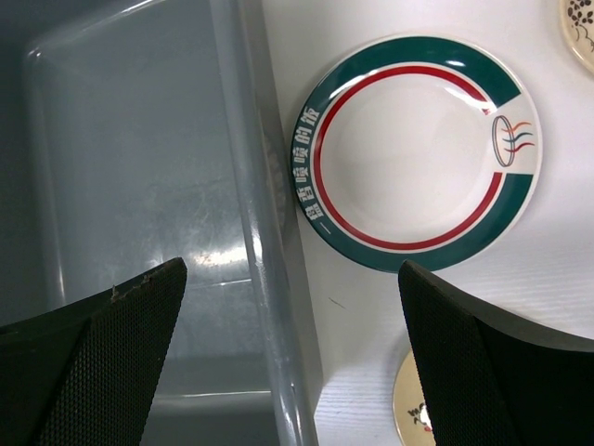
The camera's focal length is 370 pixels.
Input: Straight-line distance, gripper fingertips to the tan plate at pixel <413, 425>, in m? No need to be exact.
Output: Close to 0.24 metres.
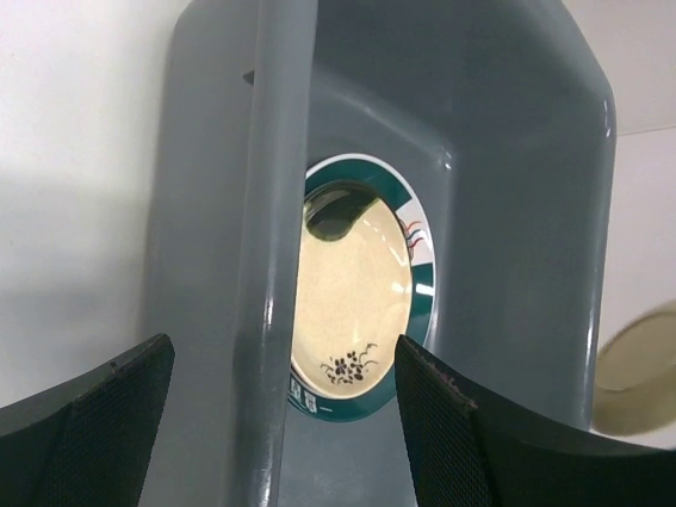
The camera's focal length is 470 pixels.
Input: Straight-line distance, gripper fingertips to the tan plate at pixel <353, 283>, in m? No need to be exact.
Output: Close to 0.20 metres.
